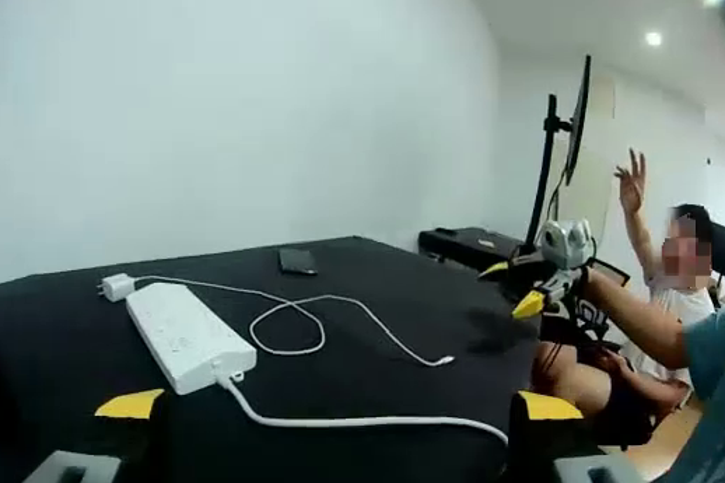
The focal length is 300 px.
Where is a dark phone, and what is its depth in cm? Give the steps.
Position in the image: (297, 261)
Edges: (279, 261), (314, 261)
Size in pixels = 314 - 279 = 35 px
Actual size ~ 8.6 cm
Depth = focal length * actual size / size in pixels = 300 * 8.6 / 35 = 73.7 cm
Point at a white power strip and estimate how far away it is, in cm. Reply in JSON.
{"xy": [189, 335], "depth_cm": 29.7}
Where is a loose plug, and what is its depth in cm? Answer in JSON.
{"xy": [444, 361], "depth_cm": 38.1}
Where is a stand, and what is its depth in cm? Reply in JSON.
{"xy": [543, 181], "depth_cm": 86.5}
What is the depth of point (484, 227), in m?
2.23
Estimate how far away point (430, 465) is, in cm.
21.4
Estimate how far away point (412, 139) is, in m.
1.15
